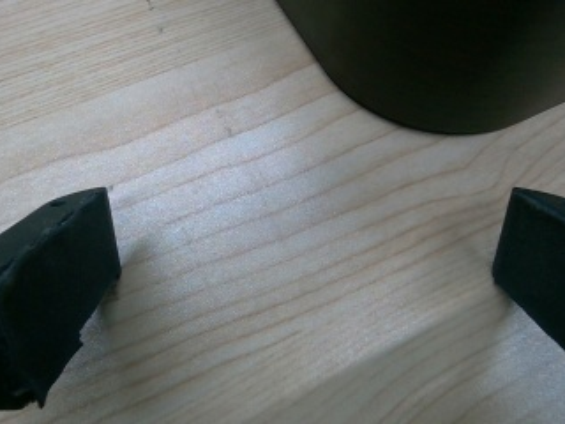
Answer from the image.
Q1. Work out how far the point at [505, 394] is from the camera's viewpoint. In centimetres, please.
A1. 8.5 cm

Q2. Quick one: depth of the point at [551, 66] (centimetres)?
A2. 8.7 cm

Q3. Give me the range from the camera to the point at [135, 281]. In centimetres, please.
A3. 9.3 cm

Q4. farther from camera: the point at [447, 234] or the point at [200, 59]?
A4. the point at [200, 59]

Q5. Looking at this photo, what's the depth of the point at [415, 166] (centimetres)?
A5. 10.7 cm

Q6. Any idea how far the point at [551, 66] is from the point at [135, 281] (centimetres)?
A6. 10.9 cm

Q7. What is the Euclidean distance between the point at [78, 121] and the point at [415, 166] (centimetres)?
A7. 9.7 cm

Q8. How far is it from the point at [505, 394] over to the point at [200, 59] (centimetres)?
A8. 12.1 cm

